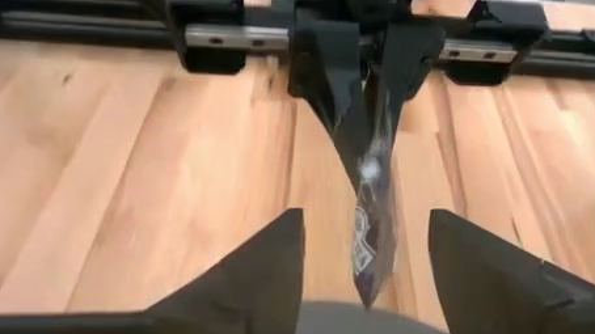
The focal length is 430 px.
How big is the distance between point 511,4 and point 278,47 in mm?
117

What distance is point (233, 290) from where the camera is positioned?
65 millimetres

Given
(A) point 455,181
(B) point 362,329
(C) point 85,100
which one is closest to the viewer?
(B) point 362,329

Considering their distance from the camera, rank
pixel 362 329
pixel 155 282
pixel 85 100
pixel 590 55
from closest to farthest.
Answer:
pixel 362 329 → pixel 155 282 → pixel 85 100 → pixel 590 55

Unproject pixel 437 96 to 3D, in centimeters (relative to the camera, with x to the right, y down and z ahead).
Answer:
(14.7, -7.4, 43.4)

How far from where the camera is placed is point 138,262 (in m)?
0.309

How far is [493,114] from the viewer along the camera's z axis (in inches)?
16.47

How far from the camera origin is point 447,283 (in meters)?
0.092

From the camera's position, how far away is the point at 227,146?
381 millimetres

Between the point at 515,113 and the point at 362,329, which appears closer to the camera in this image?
the point at 362,329

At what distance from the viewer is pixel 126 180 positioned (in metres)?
0.355

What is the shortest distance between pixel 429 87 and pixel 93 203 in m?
0.333

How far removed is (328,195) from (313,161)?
0.038 meters

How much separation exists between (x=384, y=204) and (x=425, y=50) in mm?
82

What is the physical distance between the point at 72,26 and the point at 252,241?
472 mm

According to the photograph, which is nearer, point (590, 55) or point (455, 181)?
point (455, 181)

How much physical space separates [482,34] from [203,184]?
0.238 meters

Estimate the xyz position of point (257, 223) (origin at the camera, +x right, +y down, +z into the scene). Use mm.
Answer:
(-30, 43, 332)

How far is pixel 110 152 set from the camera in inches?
14.68

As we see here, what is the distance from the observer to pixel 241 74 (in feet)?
1.464

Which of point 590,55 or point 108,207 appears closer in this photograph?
point 108,207

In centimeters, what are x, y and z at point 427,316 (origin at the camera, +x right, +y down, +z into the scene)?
(8.9, 10.2, 28.6)

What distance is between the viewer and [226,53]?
0.226 meters
